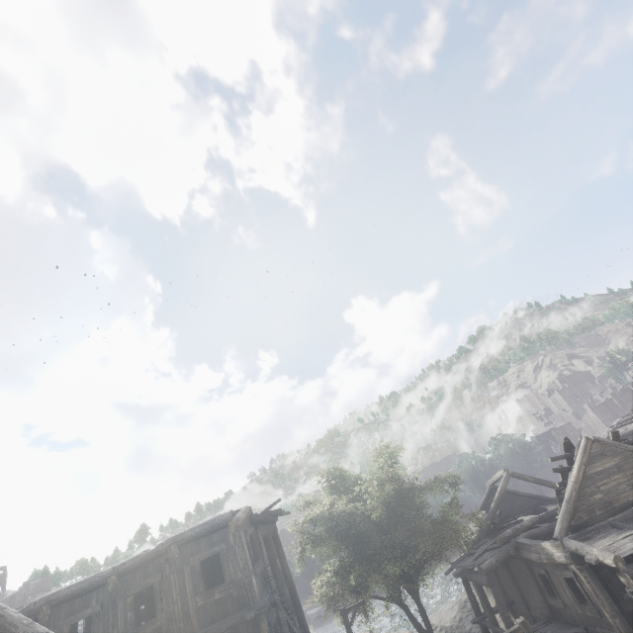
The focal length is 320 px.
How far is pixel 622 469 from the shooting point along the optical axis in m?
14.8

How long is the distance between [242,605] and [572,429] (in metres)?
73.2

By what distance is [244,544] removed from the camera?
37.9ft

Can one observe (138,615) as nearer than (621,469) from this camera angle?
Yes

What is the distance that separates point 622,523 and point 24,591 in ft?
386

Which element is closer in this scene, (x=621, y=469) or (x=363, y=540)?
(x=621, y=469)

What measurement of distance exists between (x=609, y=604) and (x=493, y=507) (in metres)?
10.6

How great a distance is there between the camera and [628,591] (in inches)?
422

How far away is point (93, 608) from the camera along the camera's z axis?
10.7 meters

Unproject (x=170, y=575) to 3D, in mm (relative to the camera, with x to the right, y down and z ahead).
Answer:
(-5121, 9078, 11109)

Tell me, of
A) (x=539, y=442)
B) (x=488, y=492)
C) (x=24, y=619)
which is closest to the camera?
(x=24, y=619)

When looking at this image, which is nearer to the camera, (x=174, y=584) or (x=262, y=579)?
(x=174, y=584)

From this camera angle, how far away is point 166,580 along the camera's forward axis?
36.2ft

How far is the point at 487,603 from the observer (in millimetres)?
17234

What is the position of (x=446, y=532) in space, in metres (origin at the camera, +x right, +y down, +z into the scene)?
(8.42, 13.99, 20.48)

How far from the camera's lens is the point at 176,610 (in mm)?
10586

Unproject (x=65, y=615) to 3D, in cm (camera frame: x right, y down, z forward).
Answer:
(-852, 1016, 1075)

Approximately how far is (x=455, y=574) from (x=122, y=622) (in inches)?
651

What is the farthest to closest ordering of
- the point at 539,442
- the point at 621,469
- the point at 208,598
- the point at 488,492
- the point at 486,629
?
the point at 539,442, the point at 488,492, the point at 486,629, the point at 621,469, the point at 208,598

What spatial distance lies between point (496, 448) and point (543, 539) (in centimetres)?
5354

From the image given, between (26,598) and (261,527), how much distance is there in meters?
107

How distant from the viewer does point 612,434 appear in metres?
16.0

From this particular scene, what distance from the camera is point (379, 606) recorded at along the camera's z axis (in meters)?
43.2
